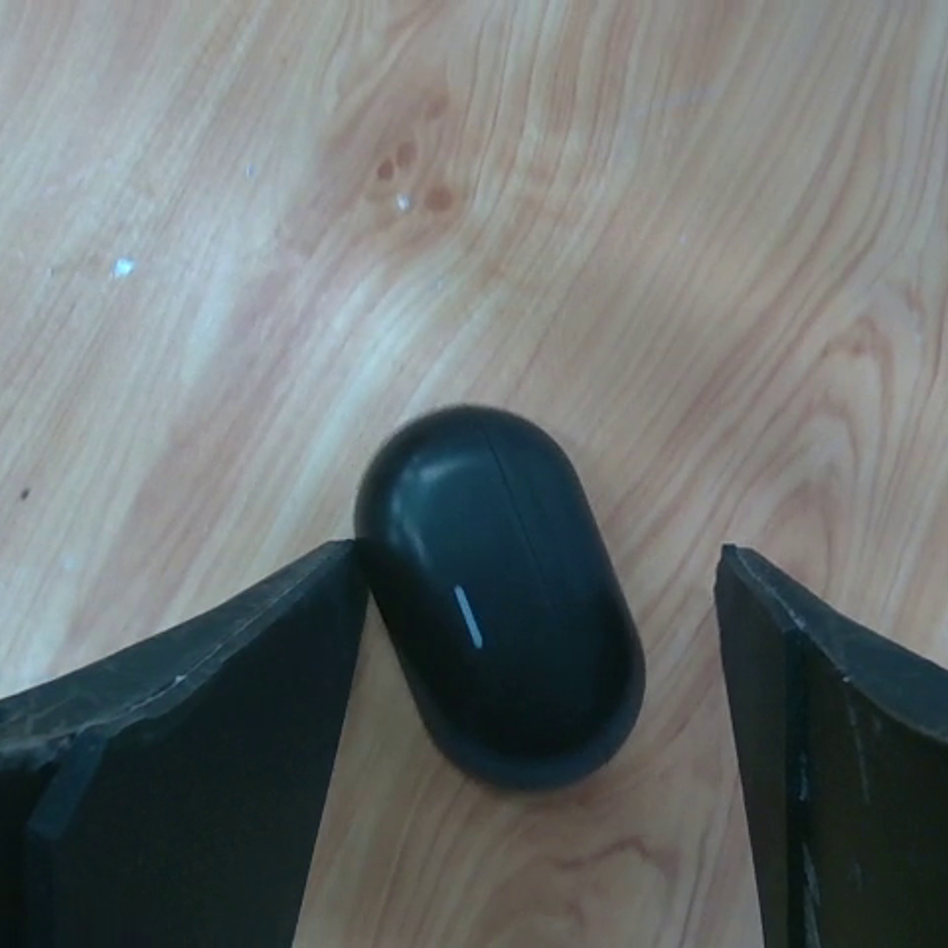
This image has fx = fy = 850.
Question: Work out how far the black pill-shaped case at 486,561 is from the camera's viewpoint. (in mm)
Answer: 134

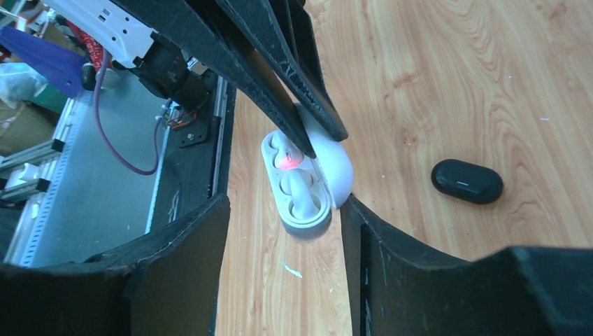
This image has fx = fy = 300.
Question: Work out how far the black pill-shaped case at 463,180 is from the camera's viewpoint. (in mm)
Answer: 304

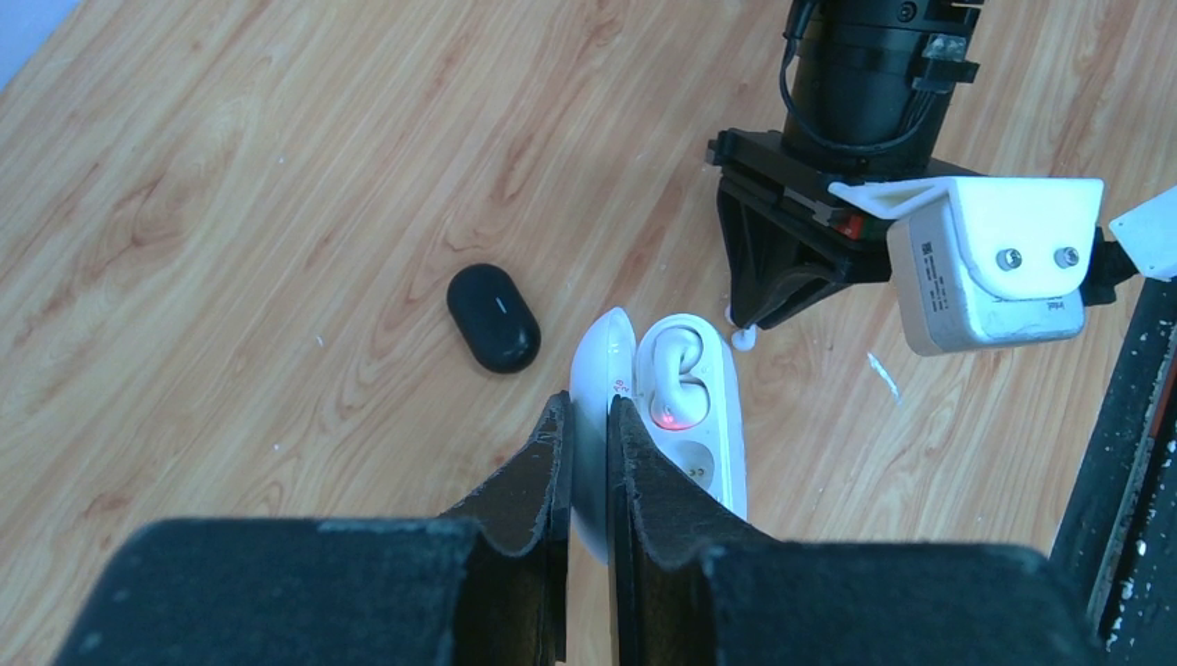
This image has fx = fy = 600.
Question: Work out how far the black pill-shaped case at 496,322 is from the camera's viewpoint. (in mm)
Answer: 328

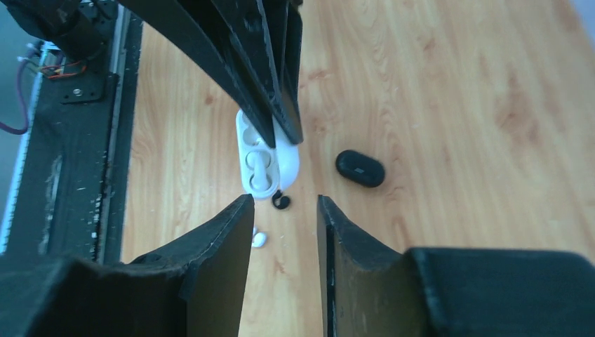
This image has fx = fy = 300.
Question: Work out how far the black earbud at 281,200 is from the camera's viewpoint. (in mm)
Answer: 394

